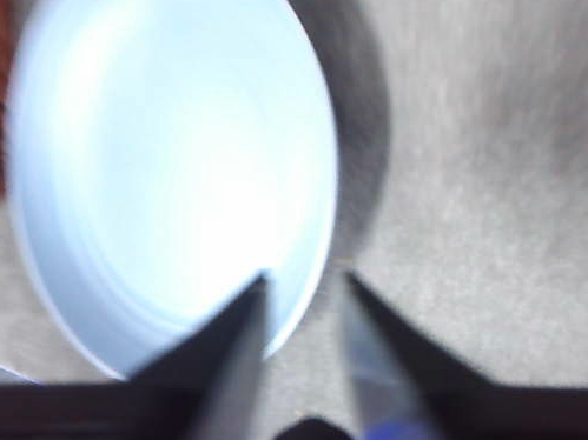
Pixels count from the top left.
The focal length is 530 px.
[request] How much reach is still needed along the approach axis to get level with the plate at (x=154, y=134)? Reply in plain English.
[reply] 0.144m from the fingertips.
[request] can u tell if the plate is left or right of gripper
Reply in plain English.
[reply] Left, I think.
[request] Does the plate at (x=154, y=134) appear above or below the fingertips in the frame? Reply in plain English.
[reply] In the frame, the plate at (x=154, y=134) is above the fingertips.
